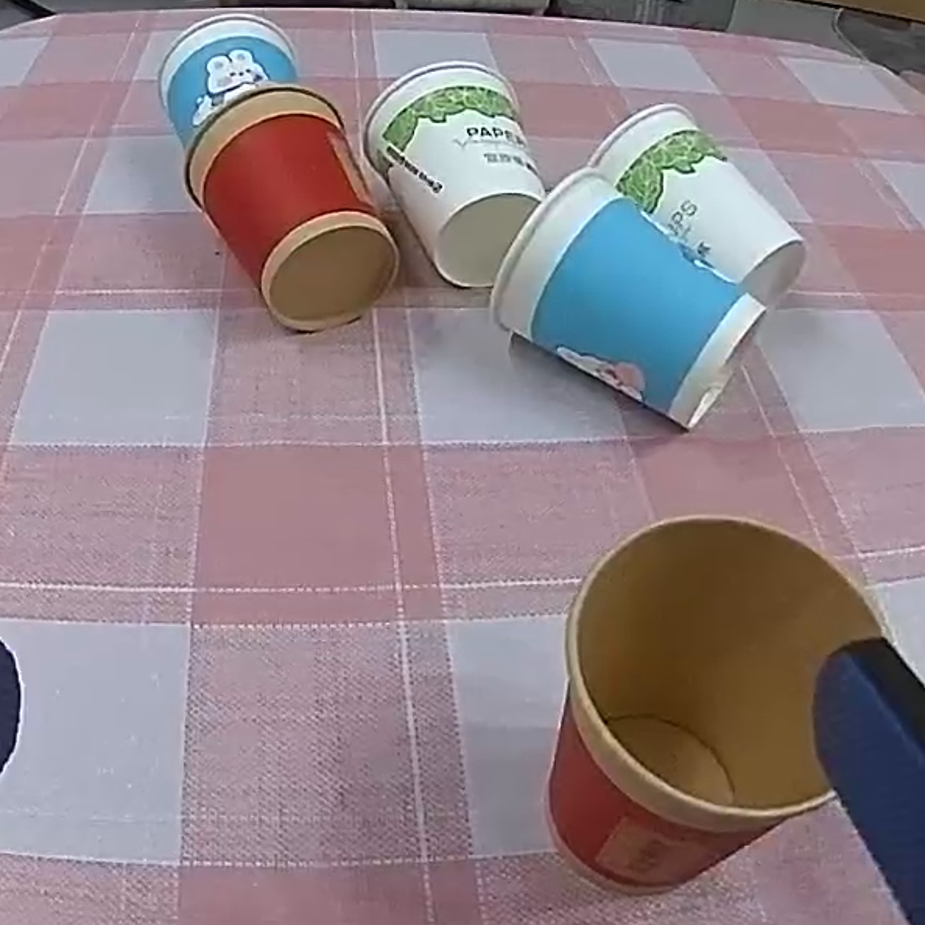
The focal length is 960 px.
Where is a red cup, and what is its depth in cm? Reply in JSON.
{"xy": [279, 189], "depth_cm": 36.9}
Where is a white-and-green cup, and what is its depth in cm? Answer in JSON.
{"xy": [443, 133], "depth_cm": 40.5}
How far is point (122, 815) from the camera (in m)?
0.233
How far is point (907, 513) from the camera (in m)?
0.332
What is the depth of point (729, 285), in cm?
33.5
